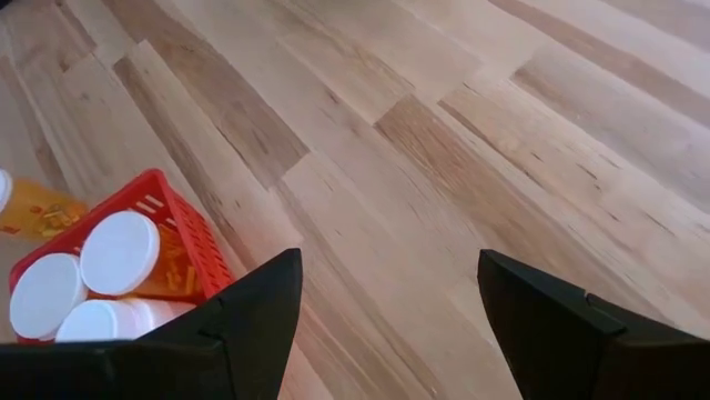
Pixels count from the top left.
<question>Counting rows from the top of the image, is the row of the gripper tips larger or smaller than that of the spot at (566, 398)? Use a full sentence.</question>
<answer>The row number is smaller for the gripper tips.</answer>
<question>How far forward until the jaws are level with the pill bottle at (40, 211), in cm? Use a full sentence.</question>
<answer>Moving straight along its axis, the tool tip reaches the level of the pill bottle at (40, 211) after 14.2 cm.</answer>
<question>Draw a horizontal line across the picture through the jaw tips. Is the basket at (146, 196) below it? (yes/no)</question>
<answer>No.</answer>
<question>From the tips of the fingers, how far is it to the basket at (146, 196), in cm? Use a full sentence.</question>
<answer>The gap from the gripper tips to the basket at (146, 196) is around 18.7 cm.</answer>
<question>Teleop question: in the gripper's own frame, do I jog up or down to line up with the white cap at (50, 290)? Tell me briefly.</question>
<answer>Move down.</answer>
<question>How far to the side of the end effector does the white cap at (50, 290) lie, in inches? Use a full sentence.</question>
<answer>Centering the tool tip on the white cap at (50, 290) calls for a sideways translation of 7.1 in to the left.</answer>
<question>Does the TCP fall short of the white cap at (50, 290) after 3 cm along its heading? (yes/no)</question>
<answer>yes</answer>
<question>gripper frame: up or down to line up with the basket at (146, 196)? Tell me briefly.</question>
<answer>It's down in the gripper's frame.</answer>
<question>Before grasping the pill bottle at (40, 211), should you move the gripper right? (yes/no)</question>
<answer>no</answer>
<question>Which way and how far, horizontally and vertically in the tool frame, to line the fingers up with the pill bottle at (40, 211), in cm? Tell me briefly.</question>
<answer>You'd move 24.4 cm to the left and 4.3 cm down.</answer>
